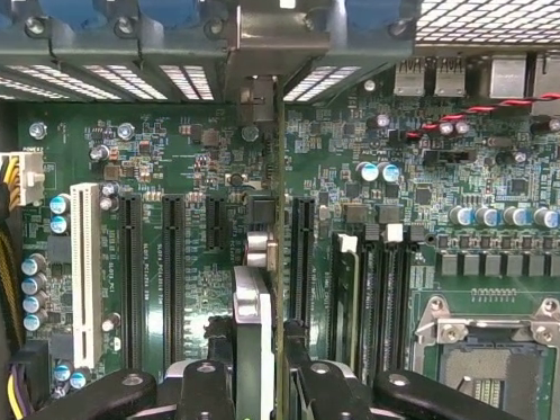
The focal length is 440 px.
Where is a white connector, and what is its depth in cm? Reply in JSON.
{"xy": [86, 273], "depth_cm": 20.5}
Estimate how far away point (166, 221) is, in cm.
21.2
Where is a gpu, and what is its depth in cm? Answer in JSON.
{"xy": [253, 307], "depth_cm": 13.2}
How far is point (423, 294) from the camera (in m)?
0.216
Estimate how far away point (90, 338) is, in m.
0.206
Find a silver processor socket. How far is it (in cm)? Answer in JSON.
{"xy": [490, 363], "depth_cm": 21.7}
